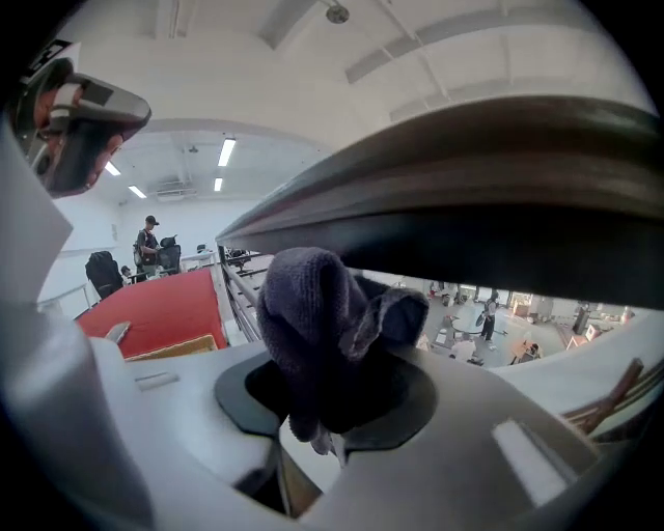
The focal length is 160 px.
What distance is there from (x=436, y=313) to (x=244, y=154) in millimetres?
8787

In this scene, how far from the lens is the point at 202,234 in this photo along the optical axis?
208.71 inches

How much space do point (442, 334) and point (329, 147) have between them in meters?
4.794

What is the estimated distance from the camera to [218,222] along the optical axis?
5.695 meters

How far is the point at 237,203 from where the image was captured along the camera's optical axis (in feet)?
19.877

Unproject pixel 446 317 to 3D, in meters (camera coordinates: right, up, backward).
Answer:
(4.223, -2.083, -4.795)

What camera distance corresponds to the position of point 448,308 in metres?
5.389

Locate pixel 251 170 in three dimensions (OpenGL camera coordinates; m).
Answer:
(-3.121, 3.562, -5.317)

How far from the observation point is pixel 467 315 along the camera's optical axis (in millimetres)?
4638

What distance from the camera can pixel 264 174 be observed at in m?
5.850

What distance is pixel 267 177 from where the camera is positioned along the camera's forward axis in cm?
616.5

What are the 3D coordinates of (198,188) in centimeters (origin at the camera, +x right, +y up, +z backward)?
(-519.9, 286.3, -477.4)

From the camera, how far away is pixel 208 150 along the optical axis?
3.220 meters

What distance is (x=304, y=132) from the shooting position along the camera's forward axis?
1619 millimetres
